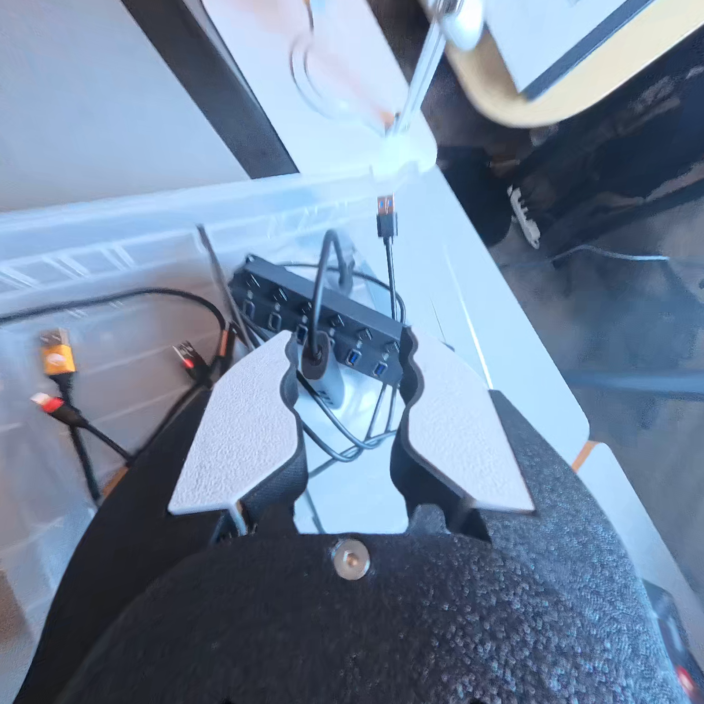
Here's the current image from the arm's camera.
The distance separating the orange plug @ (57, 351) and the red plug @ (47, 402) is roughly 1.4 in.
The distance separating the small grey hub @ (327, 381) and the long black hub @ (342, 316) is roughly 1.7 in.
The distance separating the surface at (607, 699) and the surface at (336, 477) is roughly 9.7 in.
